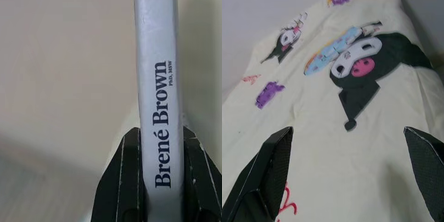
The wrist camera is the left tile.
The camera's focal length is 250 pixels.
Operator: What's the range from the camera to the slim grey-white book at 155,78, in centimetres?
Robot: ~7.2 centimetres.
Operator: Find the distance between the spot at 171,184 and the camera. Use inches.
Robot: ~2.8 inches.
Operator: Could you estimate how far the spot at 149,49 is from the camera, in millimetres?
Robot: ~73 millimetres.
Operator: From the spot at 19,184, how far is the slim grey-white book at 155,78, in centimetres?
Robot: ~96.4 centimetres.
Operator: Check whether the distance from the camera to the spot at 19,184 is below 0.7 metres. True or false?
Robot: False.
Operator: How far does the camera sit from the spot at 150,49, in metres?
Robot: ~0.073 metres.
